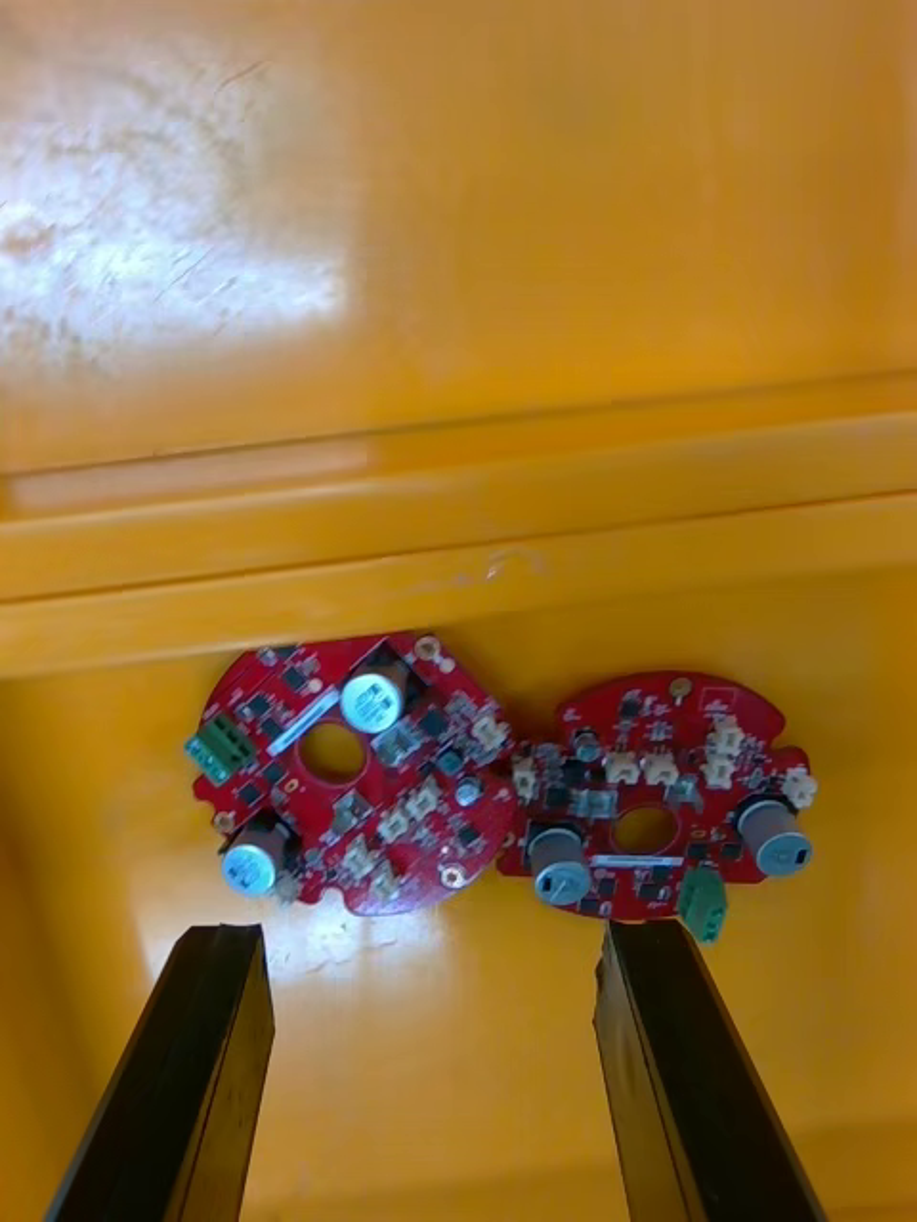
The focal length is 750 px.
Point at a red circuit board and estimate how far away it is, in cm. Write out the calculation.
Pixel: (447, 728)
Endpoints: (198, 796), (503, 759)
Size in pixels = sqrt((503 - 198)^2 + (796 - 759)^2) = 307 px
Physical size: about 9.1 cm
Distance from the camera = focal length * physical size / size in pixels = 750 * 9.1 / 307 = 22.2 cm
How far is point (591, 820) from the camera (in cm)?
22.3
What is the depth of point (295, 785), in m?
0.22
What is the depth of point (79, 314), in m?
0.19
